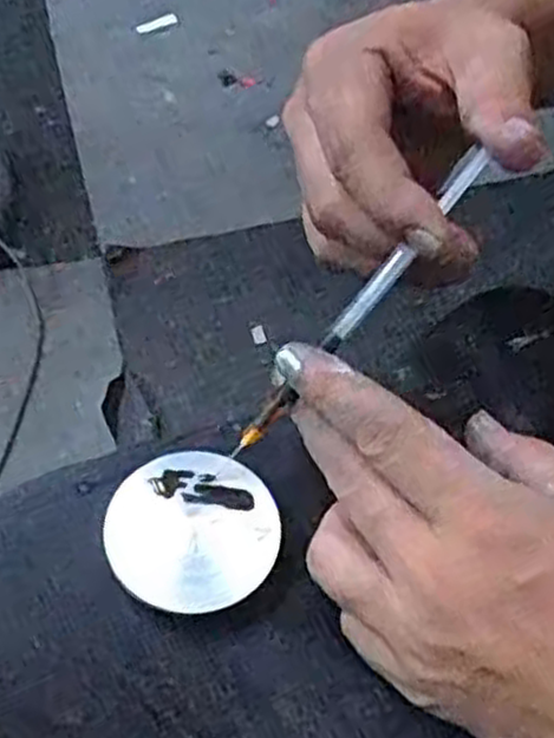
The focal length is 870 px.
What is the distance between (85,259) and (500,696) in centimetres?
85.7

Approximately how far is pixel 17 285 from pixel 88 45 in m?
0.476

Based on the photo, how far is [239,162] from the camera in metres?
1.139

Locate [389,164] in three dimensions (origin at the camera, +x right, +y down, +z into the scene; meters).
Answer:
(0.036, -0.065, 0.281)

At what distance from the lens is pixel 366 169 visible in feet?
0.920

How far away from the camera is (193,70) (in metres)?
1.269

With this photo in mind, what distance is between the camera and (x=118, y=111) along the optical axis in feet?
3.900

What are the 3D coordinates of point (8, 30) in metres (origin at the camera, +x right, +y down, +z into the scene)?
(-0.397, -0.501, 1.359)

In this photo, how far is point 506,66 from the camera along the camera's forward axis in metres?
0.297

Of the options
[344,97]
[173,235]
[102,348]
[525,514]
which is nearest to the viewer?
[525,514]

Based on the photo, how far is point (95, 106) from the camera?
1.188 m

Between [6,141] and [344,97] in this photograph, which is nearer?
[344,97]

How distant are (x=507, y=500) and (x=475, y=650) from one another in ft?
0.148

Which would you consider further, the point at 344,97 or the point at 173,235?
the point at 173,235

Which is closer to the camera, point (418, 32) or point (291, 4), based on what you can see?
point (418, 32)

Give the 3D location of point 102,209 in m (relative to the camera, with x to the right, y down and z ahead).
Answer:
(-0.208, -0.188, 1.066)

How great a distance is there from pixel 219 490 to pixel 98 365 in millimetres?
642

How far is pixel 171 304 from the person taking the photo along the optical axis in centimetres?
99.3

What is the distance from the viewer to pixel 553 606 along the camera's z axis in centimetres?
23.8

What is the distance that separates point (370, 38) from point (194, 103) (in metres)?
0.949

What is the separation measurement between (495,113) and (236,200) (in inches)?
32.81

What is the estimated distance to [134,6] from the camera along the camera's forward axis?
1.370m

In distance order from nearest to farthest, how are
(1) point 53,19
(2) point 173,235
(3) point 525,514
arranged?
1. (3) point 525,514
2. (2) point 173,235
3. (1) point 53,19
